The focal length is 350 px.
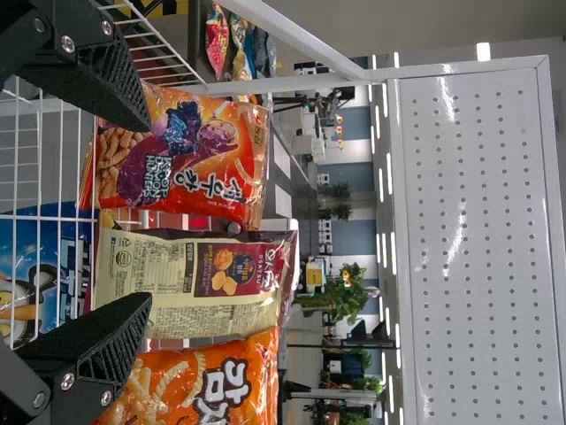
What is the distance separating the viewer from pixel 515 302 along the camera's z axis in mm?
408

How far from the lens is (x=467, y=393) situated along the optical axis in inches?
16.17

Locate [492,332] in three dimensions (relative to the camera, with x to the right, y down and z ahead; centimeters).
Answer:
(24.4, 14.6, 41.1)

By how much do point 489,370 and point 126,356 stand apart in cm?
42.7

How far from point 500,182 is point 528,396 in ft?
0.82

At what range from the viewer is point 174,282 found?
385 millimetres

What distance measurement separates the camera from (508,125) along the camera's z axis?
421 mm

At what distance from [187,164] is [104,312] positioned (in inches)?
11.89

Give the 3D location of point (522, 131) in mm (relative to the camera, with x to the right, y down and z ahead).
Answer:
(285, -96, 418)

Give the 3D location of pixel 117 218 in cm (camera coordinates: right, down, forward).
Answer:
(-19.3, 0.9, 39.4)

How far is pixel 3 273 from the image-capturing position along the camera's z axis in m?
0.41

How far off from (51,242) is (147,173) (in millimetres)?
149

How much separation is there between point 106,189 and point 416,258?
376 millimetres

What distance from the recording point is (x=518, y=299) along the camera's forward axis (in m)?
0.41

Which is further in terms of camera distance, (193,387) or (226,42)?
(226,42)

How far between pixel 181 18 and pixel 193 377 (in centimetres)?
200.5

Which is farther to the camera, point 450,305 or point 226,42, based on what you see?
point 226,42

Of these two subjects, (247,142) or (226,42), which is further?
(226,42)

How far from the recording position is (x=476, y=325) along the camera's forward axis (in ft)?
1.36

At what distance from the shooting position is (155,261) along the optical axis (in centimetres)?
37.9

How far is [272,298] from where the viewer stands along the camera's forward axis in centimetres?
45.3
